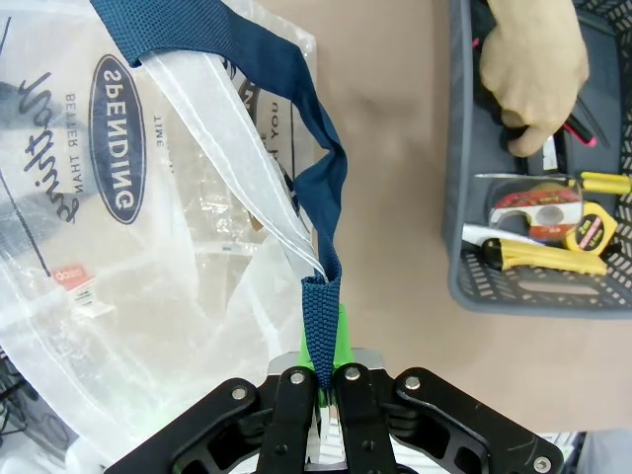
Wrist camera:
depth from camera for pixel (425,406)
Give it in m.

Close to 0.088 metres.

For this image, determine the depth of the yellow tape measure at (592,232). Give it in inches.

I'd estimate 11.2 inches.

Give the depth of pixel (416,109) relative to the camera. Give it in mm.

325 millimetres from the camera.

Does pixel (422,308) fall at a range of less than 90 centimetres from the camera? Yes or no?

Yes

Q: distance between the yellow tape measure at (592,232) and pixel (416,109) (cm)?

It's about 22.4 centimetres.

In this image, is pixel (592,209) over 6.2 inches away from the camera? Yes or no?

Yes

